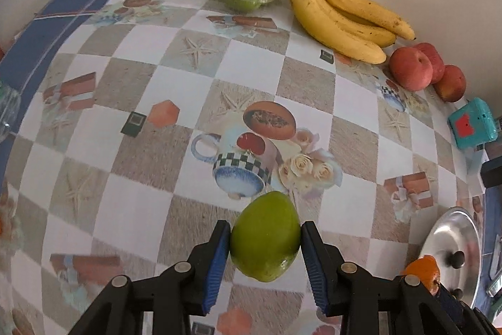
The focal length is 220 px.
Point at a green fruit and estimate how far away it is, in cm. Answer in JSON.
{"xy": [266, 233], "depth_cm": 10.3}
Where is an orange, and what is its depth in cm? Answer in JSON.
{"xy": [425, 268], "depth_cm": 18.2}
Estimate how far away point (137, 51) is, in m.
0.20
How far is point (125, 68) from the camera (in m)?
0.19
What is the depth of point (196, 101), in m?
0.20
